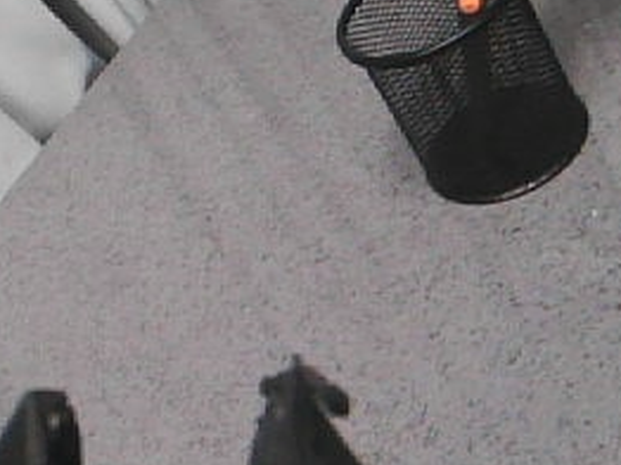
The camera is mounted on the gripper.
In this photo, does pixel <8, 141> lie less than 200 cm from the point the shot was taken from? Yes
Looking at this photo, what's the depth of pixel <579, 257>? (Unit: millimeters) 522 mm
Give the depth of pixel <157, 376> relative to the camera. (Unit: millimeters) 595 mm
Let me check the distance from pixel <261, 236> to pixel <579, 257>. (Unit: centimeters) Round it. 18 cm
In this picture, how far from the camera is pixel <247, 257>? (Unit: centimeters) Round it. 63 cm
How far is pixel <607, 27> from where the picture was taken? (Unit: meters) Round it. 0.62 m
